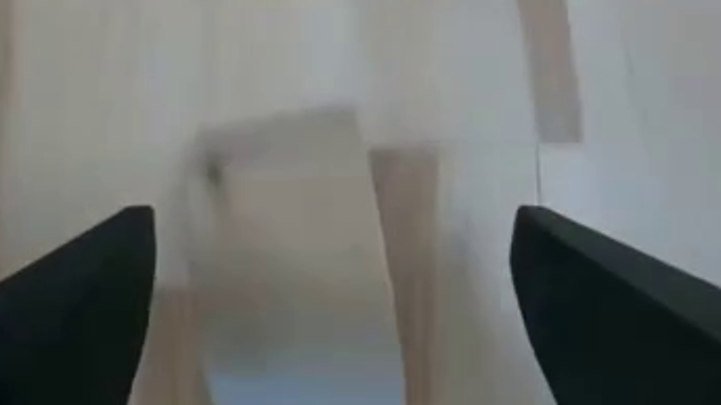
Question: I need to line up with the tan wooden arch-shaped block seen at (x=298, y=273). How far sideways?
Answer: Left 0.7 cm

